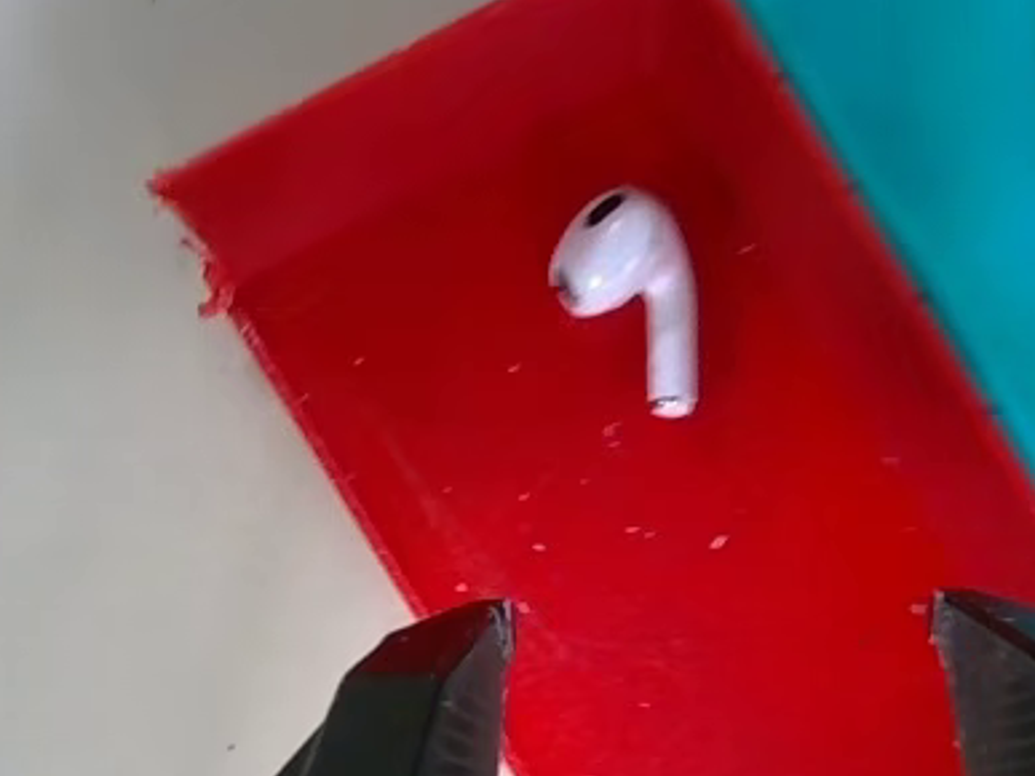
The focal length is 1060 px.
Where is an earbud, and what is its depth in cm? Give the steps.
Pixel: (619, 255)
Opposite edges: (580, 215), (696, 355)
Size in pixels = √((696 − 580)² + (355 − 215)²) = 182 px
Physical size ≈ 2.7 cm
Distance from the camera = focal length × physical size ÷ size in pixels = 1060 × 2.7 ÷ 182 = 15.7 cm
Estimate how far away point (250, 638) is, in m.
0.17
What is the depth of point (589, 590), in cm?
16.7
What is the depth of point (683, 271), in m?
0.16
